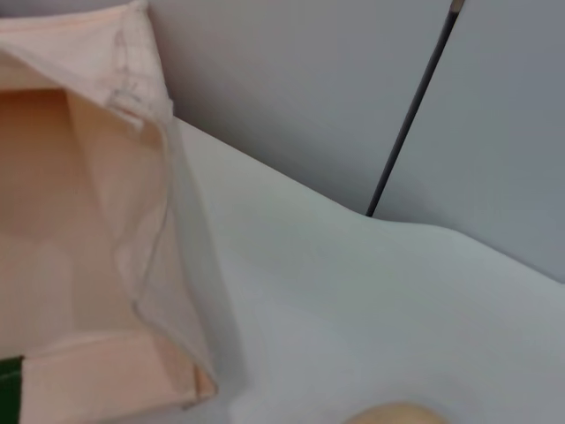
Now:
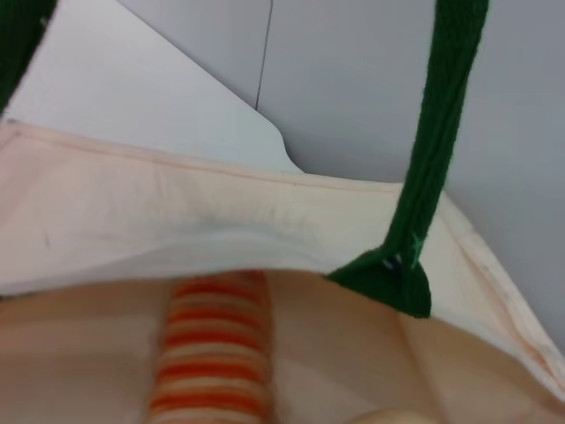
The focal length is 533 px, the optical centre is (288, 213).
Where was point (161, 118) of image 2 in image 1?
out of view
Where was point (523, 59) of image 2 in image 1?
out of view
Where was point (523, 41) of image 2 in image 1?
out of view
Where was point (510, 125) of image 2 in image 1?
out of view
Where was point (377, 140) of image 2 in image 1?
out of view
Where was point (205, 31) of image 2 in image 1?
out of view
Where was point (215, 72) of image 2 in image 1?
out of view
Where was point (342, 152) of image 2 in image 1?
out of view
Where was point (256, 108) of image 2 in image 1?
out of view
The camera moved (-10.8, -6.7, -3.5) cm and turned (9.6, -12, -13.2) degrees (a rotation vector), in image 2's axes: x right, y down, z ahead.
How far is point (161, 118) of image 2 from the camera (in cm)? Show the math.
Same point in image 1: out of view, so can't triangulate
Depth by eye: about 48.1 cm
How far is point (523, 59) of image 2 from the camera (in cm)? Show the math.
Same point in image 1: out of view, so can't triangulate
Depth by eye: about 33.2 cm
